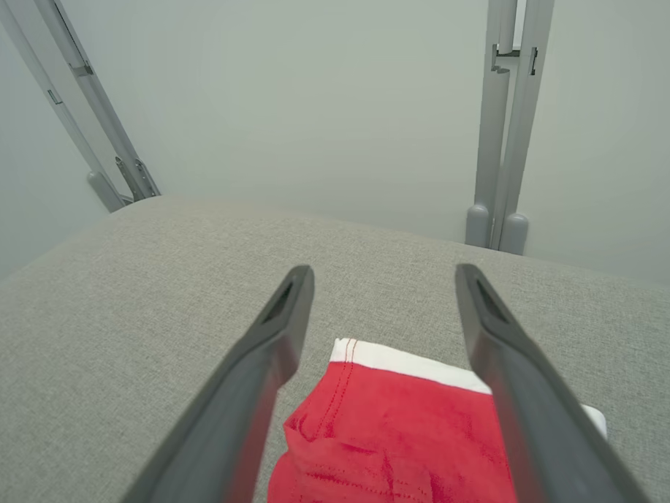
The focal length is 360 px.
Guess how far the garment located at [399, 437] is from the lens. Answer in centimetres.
Looks like 18.8 centimetres.
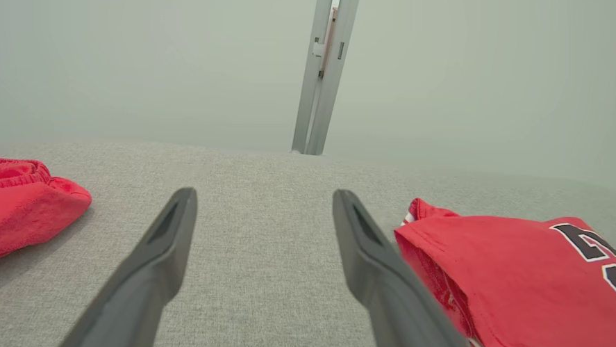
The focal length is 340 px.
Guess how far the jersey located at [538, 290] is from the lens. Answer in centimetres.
Looks like 27.7 centimetres.
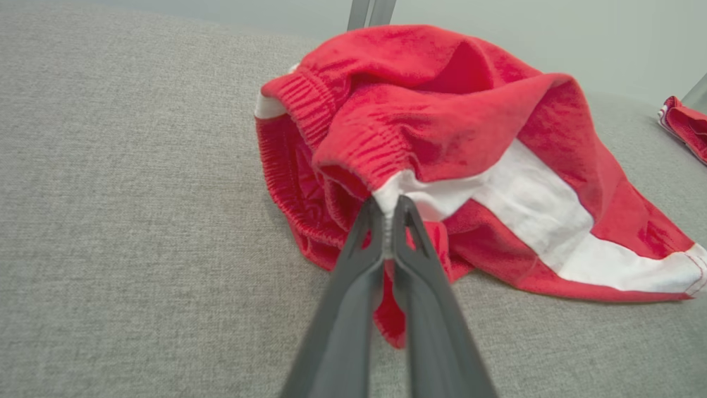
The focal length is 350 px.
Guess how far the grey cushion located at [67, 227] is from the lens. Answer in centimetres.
Looks like 15.8 centimetres.
